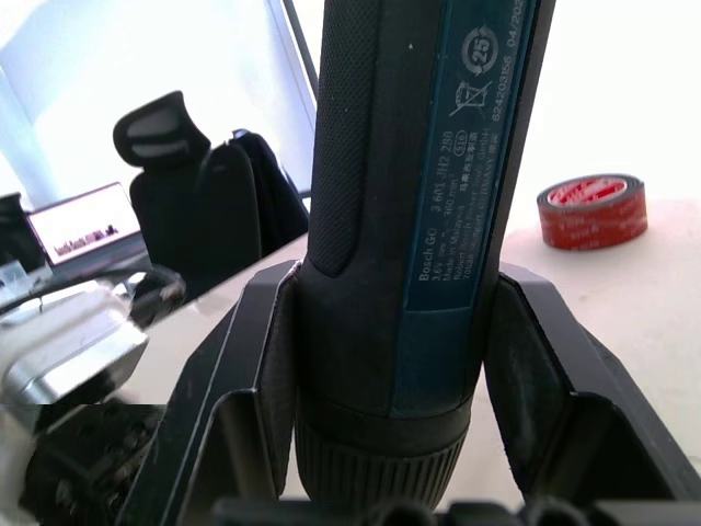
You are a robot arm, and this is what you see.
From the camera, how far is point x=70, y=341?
11.4 cm
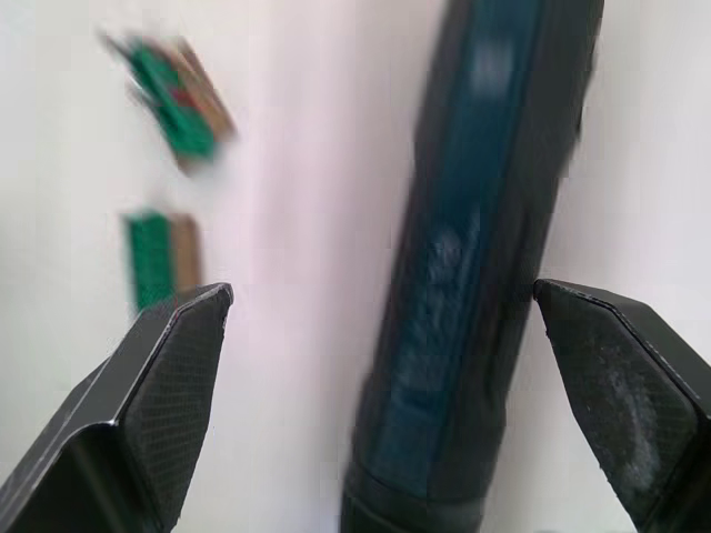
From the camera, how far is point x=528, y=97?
8.9 cm
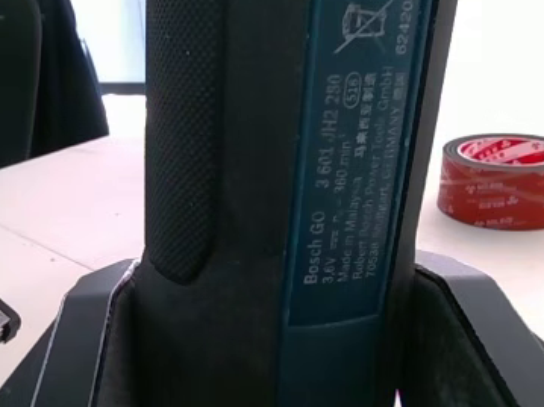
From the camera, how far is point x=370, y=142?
6.6 cm
